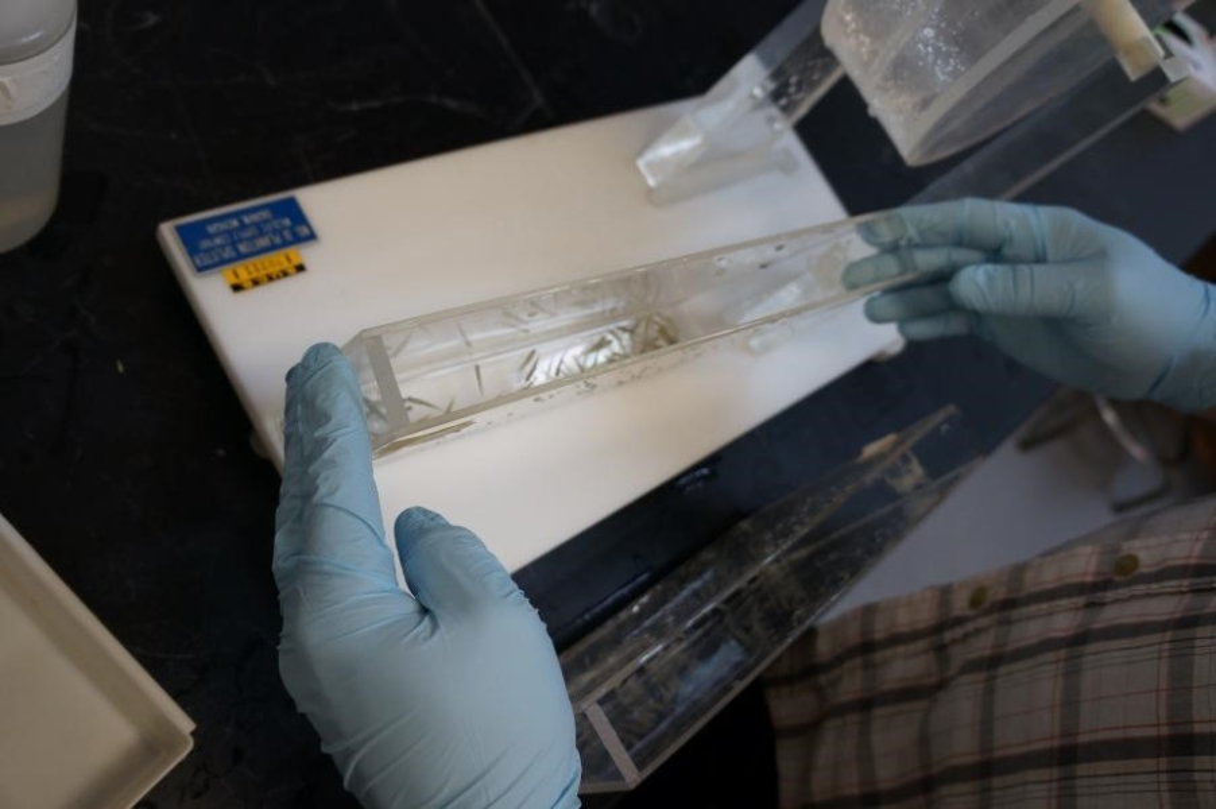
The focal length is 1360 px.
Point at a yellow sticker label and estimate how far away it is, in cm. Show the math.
Pixel: (264, 270)
Edge pixels: (224, 279), (302, 259)
Span in pixels = sqrt((302 - 224)^2 + (279 - 259)^2) = 81 px
Actual span ≈ 3.3 cm
Distance = focal length * actual span / span in pixels = 1360 * 3.3 / 81 = 55.4 cm
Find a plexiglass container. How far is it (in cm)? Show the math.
Pixel: (592, 332)
Edge pixels: (366, 397), (875, 251)
Span in pixels = sqrt((875 - 366)^2 + (397 - 251)^2) = 530 px
Actual span ≈ 22.0 cm
Distance = focal length * actual span / span in pixels = 1360 * 22.0 / 530 = 56.5 cm
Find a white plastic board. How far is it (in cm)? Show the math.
Pixel: (508, 255)
Edge pixels: (190, 298), (891, 331)
Span in pixels = sqrt((891 - 190)^2 + (331 - 298)^2) = 702 px
Actual span ≈ 30.5 cm
Distance = focal length * actual span / span in pixels = 1360 * 30.5 / 702 = 59.1 cm
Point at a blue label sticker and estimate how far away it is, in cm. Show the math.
Pixel: (244, 233)
Edge pixels: (182, 246), (308, 219)
Span in pixels = sqrt((308 - 182)^2 + (246 - 219)^2) = 129 px
Actual span ≈ 5.2 cm
Distance = focal length * actual span / span in pixels = 1360 * 5.2 / 129 = 54.8 cm
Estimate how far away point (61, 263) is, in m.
0.555
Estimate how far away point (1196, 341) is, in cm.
60.4
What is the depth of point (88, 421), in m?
0.537
